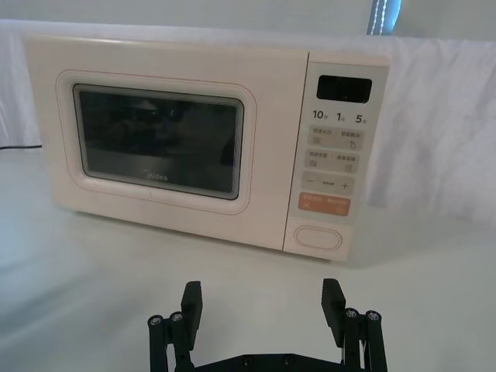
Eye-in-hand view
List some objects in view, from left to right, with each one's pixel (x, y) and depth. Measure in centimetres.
white microwave oven: [270, 148]; 35.0 cm
white cloth: [435, 146]; 59.0 cm

